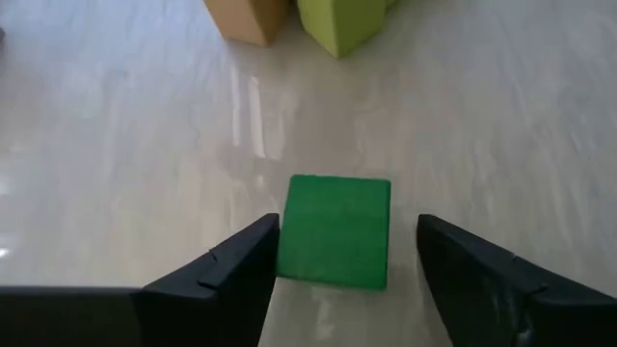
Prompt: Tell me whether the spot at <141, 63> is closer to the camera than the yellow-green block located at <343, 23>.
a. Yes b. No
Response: b.

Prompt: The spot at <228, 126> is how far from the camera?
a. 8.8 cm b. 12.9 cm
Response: b.

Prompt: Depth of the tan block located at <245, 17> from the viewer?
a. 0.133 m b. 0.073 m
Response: a.

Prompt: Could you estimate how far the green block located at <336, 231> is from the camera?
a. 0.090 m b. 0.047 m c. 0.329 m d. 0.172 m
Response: a.

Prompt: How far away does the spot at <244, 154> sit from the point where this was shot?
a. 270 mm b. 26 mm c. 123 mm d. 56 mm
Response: c.

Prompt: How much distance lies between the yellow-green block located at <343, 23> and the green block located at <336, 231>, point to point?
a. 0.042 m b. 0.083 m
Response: b.

